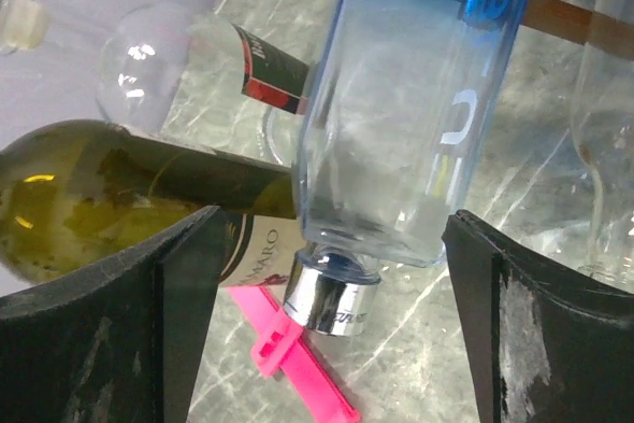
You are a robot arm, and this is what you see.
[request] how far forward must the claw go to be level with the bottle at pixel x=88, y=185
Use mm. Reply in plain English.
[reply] Depth-wise, along the approach, the bottle at pixel x=88, y=185 lies in front of the fingers by 27 millimetres.
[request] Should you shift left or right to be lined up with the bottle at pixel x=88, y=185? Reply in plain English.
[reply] With respect to the fingers, the bottle at pixel x=88, y=185 is located on the left.
